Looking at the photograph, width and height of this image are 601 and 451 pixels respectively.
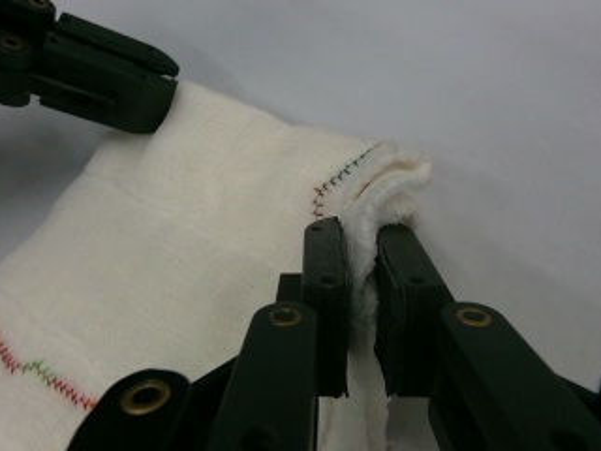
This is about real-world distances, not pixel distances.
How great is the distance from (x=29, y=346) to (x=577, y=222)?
16.5 cm

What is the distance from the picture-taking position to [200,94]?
0.154 metres

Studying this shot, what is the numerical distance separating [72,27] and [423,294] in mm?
148

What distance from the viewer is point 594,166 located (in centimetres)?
11.8

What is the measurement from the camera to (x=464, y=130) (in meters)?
0.135

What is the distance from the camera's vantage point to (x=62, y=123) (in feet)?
0.653

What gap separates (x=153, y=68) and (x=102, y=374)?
0.349 feet

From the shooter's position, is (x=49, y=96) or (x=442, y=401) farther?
(x=49, y=96)

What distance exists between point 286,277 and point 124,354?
0.178 feet

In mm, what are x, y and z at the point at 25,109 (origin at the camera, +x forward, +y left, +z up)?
(212, 139, 59)

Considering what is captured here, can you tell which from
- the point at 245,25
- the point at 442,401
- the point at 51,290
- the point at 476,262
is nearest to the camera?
the point at 442,401

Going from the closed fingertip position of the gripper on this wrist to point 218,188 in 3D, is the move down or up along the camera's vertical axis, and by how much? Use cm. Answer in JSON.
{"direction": "up", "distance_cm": 2.1}

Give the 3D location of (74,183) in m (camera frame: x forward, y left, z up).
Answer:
(0.170, 0.092, 0.017)

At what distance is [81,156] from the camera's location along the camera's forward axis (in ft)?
0.610

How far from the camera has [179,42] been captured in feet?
0.658

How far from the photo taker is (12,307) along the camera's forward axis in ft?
0.448

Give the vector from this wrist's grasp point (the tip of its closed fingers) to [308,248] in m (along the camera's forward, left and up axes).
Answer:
(-0.023, 0.012, 0.003)

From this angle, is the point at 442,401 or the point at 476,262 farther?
the point at 476,262

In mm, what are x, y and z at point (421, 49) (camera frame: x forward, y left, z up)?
(156, -47, 68)

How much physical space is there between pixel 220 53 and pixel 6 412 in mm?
156

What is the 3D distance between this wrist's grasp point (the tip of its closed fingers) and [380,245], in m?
0.020

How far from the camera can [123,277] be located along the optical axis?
0.131 metres

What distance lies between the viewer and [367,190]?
10.3cm

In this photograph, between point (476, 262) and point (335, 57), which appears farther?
point (335, 57)

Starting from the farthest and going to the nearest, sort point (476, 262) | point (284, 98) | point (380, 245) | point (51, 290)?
1. point (284, 98)
2. point (51, 290)
3. point (476, 262)
4. point (380, 245)

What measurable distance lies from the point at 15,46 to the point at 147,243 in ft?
0.231

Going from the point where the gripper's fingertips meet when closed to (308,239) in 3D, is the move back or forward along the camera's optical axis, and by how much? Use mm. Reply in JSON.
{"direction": "back", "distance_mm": 19}
